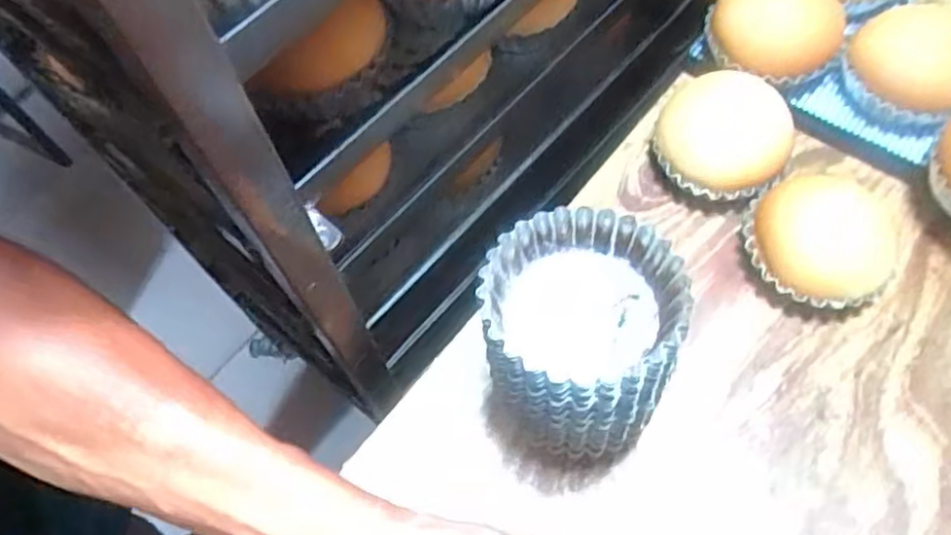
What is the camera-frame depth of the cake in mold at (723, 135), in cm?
51.3
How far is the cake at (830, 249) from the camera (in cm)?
47.9
